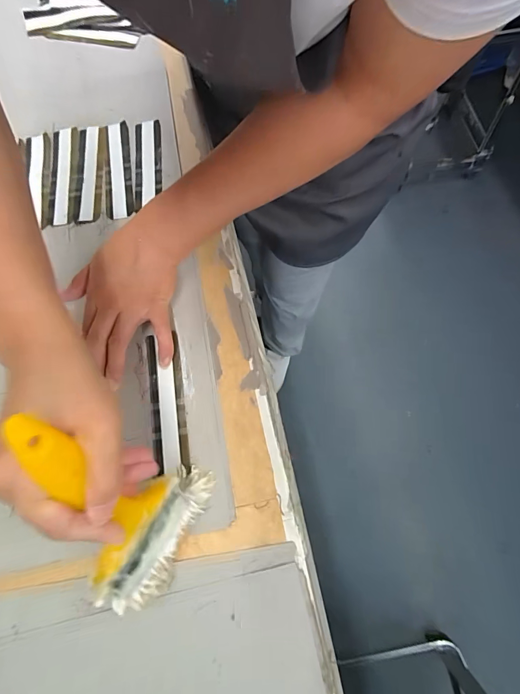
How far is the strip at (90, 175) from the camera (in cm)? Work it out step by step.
Endpoints: (95, 126), (87, 222)
Real size ≈ 11.5 cm
Apparent size = √((95 − 87)² + (222 − 126)²) = 96 px
Focal length ≈ 360 px
Depth = focal length × real size / apparent size = 360 × 11.5 / 96 = 43.1 cm
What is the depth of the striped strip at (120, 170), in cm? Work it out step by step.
Endpoints: (117, 123), (123, 218)
Real size ≈ 11.4 cm
Apparent size = √((123 − 117)² + (218 − 123)²) = 95 px
Depth = focal length × real size / apparent size = 360 × 11.4 / 95 = 43.2 cm
